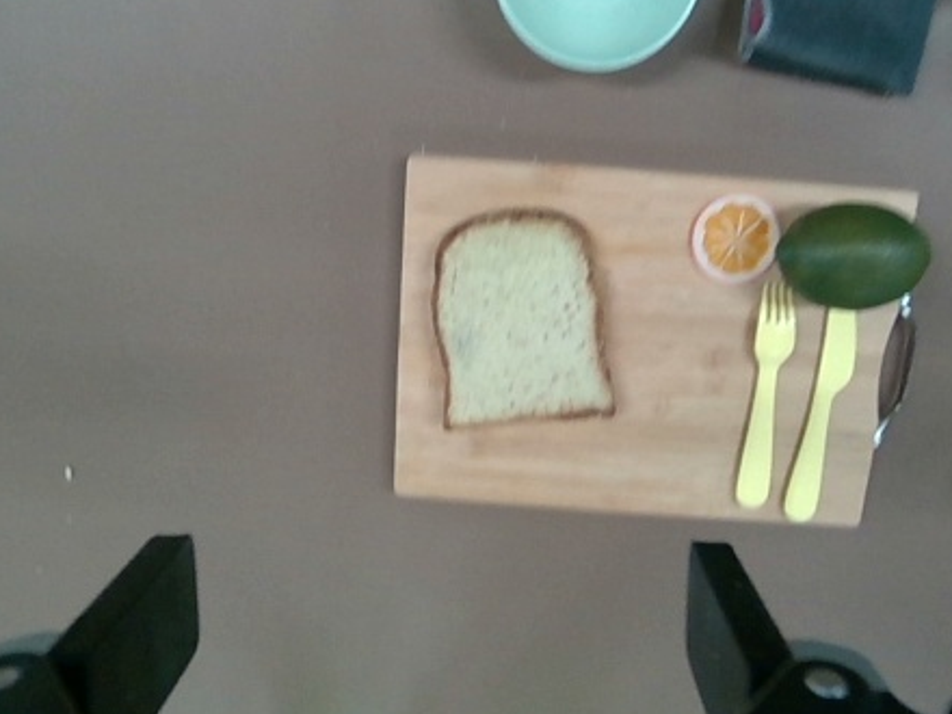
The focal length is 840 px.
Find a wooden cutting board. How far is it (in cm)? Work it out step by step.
Location: (680, 329)
Opposite edges: (638, 512), (663, 173)
Size in the image = sqrt((663 - 638)^2 + (512 - 173)^2) = 340 px
Physical size: about 23.9 cm
Distance = focal length * physical size / size in the image = 840 * 23.9 / 340 = 59.0 cm
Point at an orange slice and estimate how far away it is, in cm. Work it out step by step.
Location: (738, 230)
Opposite edges: (735, 195), (735, 282)
Size in the image = 282 - 195 = 87 px
Physical size: about 5.7 cm
Distance = focal length * physical size / size in the image = 840 * 5.7 / 87 = 55.0 cm
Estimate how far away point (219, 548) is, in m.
0.614
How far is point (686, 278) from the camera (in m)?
0.550
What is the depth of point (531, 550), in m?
0.607
